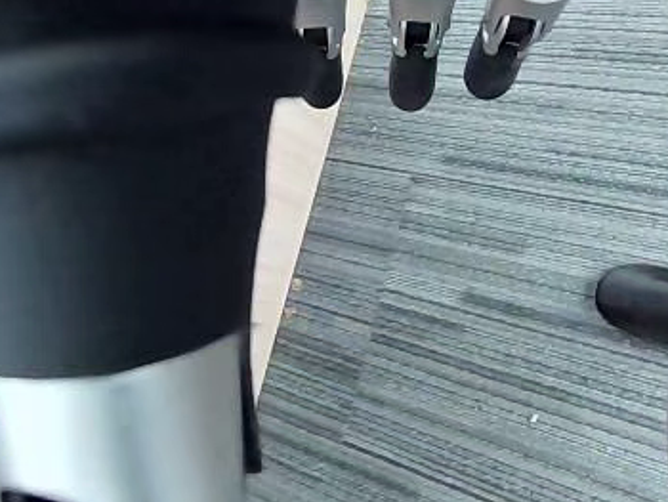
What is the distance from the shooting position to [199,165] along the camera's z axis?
5.1 centimetres

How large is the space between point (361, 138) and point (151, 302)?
2.163 feet

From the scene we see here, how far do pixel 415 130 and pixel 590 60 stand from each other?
0.196m

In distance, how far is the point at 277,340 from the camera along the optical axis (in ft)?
2.298

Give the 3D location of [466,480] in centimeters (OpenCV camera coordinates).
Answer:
(13.4, 23.2, 58.9)

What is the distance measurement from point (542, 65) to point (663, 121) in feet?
0.434

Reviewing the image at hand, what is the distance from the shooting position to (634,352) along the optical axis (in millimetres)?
545

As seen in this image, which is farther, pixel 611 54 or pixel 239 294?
pixel 611 54

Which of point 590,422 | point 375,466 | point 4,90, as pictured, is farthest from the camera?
point 375,466

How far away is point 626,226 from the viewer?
1.843ft

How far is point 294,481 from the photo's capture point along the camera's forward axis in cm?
66.5

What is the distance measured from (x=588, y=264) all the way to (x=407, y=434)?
0.842 ft

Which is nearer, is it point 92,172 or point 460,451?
point 92,172

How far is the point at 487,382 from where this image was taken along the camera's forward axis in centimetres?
59.4

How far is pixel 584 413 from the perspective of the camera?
55.4 cm

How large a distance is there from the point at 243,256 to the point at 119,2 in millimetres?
27

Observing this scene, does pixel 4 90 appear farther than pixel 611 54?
No

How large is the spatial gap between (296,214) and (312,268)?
68 millimetres

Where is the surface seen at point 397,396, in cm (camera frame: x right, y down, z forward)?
(7.0, 15.8, 63.0)

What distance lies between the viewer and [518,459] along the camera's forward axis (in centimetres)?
57.1

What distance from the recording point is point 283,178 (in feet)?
2.151

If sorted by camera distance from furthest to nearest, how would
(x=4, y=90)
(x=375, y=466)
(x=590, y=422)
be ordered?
(x=375, y=466), (x=590, y=422), (x=4, y=90)

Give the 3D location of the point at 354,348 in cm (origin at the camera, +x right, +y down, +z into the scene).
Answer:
(2.3, 11.2, 65.9)
